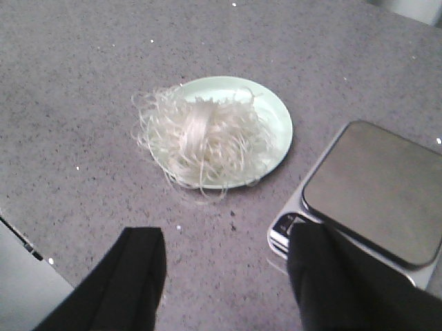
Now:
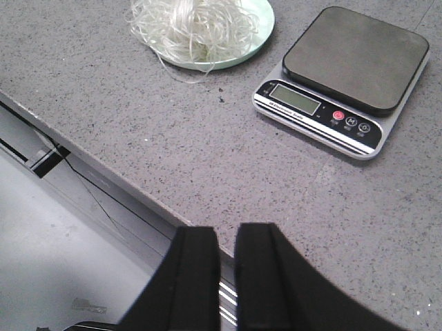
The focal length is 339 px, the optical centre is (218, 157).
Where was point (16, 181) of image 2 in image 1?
hidden
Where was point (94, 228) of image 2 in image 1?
hidden
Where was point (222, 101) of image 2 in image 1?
[233, 228]
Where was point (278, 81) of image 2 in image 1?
[297, 214]
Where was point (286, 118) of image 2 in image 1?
hidden
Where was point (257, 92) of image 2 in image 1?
[273, 227]
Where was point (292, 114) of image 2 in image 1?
hidden
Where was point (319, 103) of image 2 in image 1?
hidden
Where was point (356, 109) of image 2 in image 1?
[386, 259]
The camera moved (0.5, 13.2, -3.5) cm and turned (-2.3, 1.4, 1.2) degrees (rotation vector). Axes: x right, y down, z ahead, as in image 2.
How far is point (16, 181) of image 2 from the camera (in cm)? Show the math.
Match in image 1: hidden, so can't triangulate
Depth ≈ 135.6 cm
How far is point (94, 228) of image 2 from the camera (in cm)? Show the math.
Match in image 1: hidden, so can't triangulate
Depth ≈ 123.8 cm
